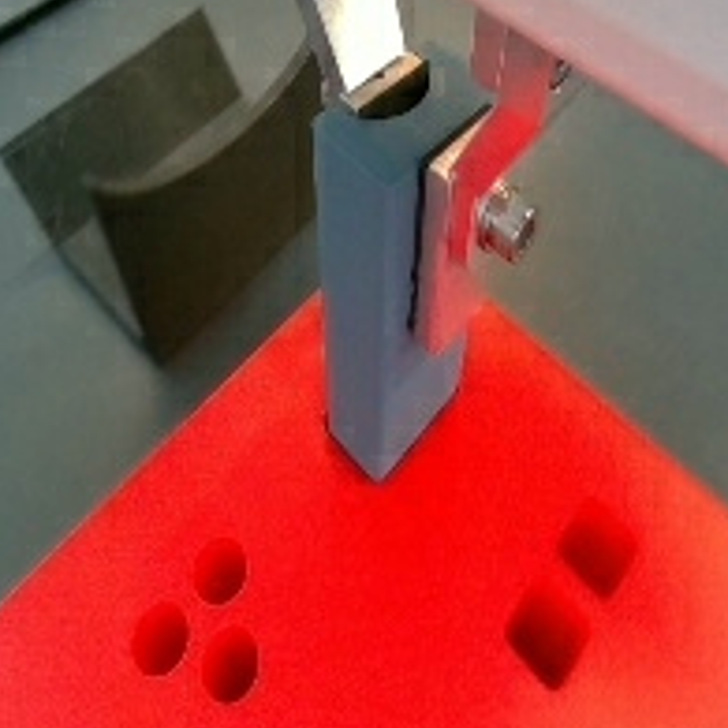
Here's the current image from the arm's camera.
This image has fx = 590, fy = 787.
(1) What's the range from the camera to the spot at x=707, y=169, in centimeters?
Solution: Approximately 31.2 cm
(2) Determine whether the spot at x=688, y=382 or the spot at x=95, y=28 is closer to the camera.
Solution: The spot at x=688, y=382
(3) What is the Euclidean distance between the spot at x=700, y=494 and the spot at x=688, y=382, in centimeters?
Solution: Approximately 9.2 cm
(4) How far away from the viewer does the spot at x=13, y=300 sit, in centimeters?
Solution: Approximately 27.5 cm
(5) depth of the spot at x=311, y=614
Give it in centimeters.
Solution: Approximately 15.5 cm
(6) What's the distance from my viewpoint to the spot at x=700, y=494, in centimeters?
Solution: Approximately 17.0 cm
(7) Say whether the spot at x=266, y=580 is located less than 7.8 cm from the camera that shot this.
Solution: No
